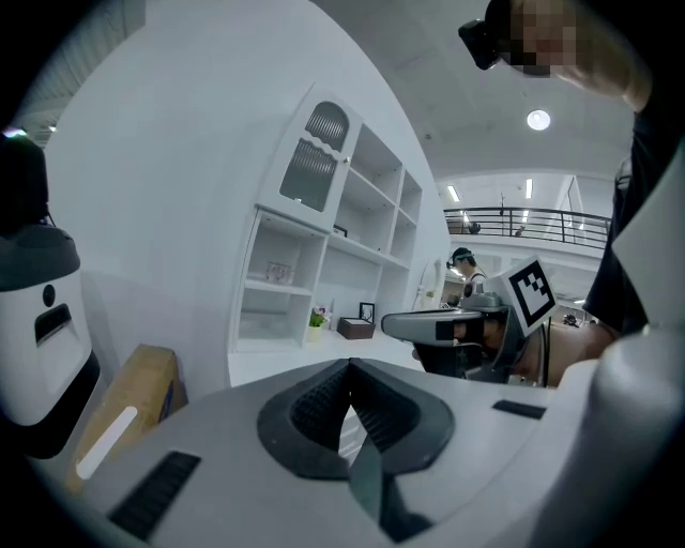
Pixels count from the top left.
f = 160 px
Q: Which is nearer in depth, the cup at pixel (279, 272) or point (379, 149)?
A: cup at pixel (279, 272)
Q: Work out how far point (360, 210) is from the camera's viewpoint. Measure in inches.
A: 40.4
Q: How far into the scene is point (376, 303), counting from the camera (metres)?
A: 1.268
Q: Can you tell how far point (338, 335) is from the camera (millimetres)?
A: 926
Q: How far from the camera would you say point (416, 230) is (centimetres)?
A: 108.8
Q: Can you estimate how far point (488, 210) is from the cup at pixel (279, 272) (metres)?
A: 5.674
